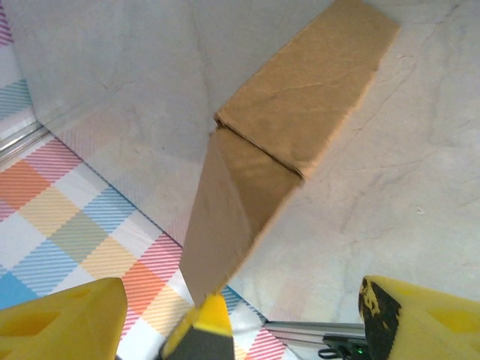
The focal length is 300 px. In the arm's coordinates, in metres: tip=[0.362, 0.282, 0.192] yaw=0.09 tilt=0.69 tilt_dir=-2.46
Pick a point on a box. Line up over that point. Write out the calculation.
Box: at (299, 112)
Where the gripper would land: (391, 68)
Offset right in the image ≈ -0.015 m
Offset up in the image ≈ 0.025 m (as if seen from straight overhead; perspective puts the point's pixel below the landing spot)
Image right, in the arm's axes = (cos(yaw), sin(yaw)) = (cos(0.09), sin(0.09)) = (0.996, 0.090)
Image up, in the arm's axes = (-sin(yaw), cos(yaw)) = (-0.090, 0.996)
Move = offset right * image right + offset up * image up = -0.015 * (0.996, 0.090) + 0.025 * (-0.090, 0.996) = (-0.017, 0.024) m
New position = tip + move = (0.362, 0.282) + (-0.017, 0.024) = (0.345, 0.306) m
Length of the move = sqrt((-0.017)^2 + 0.024^2) = 0.029 m
Lined up to begin with (within 0.02 m)? 0.029 >= 0.02, so no
